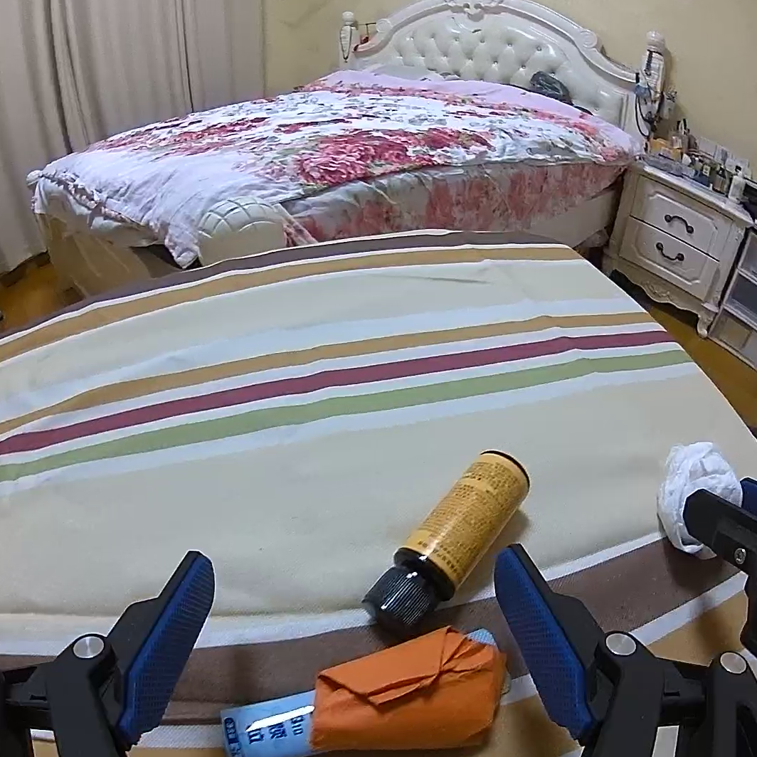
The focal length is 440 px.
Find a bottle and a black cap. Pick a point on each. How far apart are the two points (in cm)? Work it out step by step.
Bottle: at (463, 526), depth ≈ 13.3 cm
Black cap: at (400, 600), depth ≈ 12.2 cm
Offset in the image plane ≈ 2.9 cm
Depth offset = 13.3 - 12.2 = 1.1 cm
Distance = √(offset in the image plane² + depth offset²) = √(2.9² + 1.1²) = 3.1 cm
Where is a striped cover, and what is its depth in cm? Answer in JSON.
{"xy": [274, 413], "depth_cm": 19.6}
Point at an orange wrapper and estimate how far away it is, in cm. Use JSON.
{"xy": [427, 693], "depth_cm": 10.2}
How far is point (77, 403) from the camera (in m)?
0.21
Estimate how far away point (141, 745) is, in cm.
10.5
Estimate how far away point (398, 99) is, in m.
1.26
